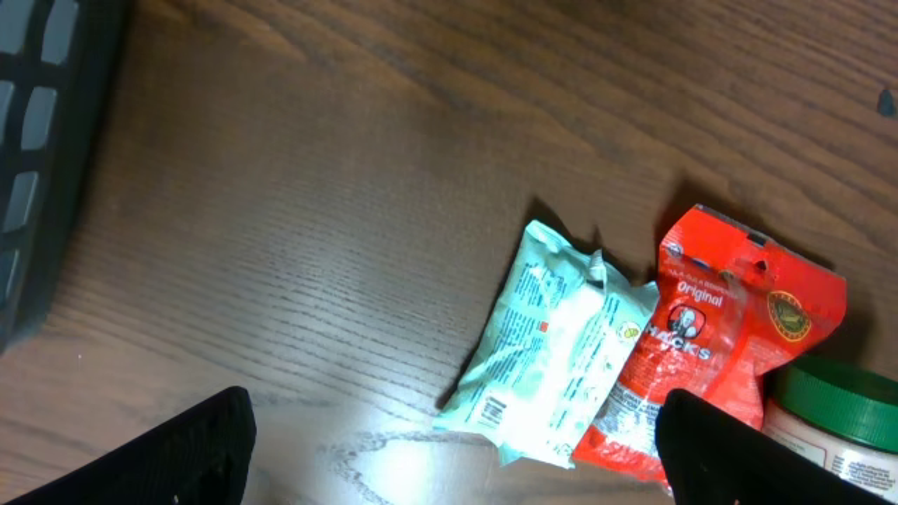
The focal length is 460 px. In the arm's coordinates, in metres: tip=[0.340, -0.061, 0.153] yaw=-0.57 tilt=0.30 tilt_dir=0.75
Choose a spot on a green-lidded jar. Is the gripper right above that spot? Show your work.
Green-lidded jar: at (831, 414)
Where the gripper would land: (429, 263)
Error right in the image ≈ 0.201 m
Error up in the image ≈ -0.069 m
Image right, in the arm's axes = (cos(yaw), sin(yaw)) = (cos(-0.57), sin(-0.57)) = (0.842, -0.540)
Image up, in the arm's axes = (-sin(yaw), cos(yaw)) = (0.540, 0.842)
Move = error right · image right + error up · image up = 0.201 · (0.842, -0.540) + (-0.069) · (0.540, 0.842) = (0.132, -0.167) m
Target = tip + move = (0.340, -0.061) + (0.132, -0.167) = (0.472, -0.228) m
Distance to move = √(0.132² + (-0.167)²) = 0.213 m
Lined up (within 0.02 m)? 0.213 ≥ 0.02, so no
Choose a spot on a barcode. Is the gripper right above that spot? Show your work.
Barcode: at (494, 408)
Where the gripper would land: (429, 263)
Error right in the image ≈ 0.035 m
Error up in the image ≈ -0.079 m
Image right, in the arm's axes = (cos(yaw), sin(yaw)) = (cos(-0.57), sin(-0.57)) = (0.842, -0.540)
Image up, in the arm's axes = (-sin(yaw), cos(yaw)) = (0.540, 0.842)
Move = error right · image right + error up · image up = 0.035 · (0.842, -0.540) + (-0.079) · (0.540, 0.842) = (-0.013, -0.085) m
Target = tip + move = (0.340, -0.061) + (-0.013, -0.085) = (0.327, -0.146) m
Distance to move = √((-0.013)² + (-0.085)²) = 0.086 m
Lined up (within 0.02 m)? 0.086 ≥ 0.02, so no
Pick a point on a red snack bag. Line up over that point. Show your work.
Red snack bag: at (752, 302)
Where the gripper would land: (429, 263)
Error right in the image ≈ 0.168 m
Error up in the image ≈ -0.016 m
Image right, in the arm's axes = (cos(yaw), sin(yaw)) = (cos(-0.57), sin(-0.57)) = (0.842, -0.540)
Image up, in the arm's axes = (-sin(yaw), cos(yaw)) = (0.540, 0.842)
Move = error right · image right + error up · image up = 0.168 · (0.842, -0.540) + (-0.016) · (0.540, 0.842) = (0.133, -0.104) m
Target = tip + move = (0.340, -0.061) + (0.133, -0.104) = (0.473, -0.165) m
Distance to move = √(0.133² + (-0.104)²) = 0.169 m
Lined up to begin with (within 0.02 m)? 0.169 ≥ 0.02, so no
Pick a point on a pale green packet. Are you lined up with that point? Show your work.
Pale green packet: at (571, 314)
Where the gripper would land: (429, 263)
Error right in the image ≈ 0.073 m
Error up in the image ≈ -0.022 m
Image right, in the arm's axes = (cos(yaw), sin(yaw)) = (cos(-0.57), sin(-0.57)) = (0.842, -0.540)
Image up, in the arm's axes = (-sin(yaw), cos(yaw)) = (0.540, 0.842)
Move = error right · image right + error up · image up = 0.073 · (0.842, -0.540) + (-0.022) · (0.540, 0.842) = (0.050, -0.058) m
Target = tip + move = (0.340, -0.061) + (0.050, -0.058) = (0.390, -0.119) m
Distance to move = √(0.050² + (-0.058)²) = 0.077 m
Lined up (within 0.02 m)? 0.077 ≥ 0.02, so no
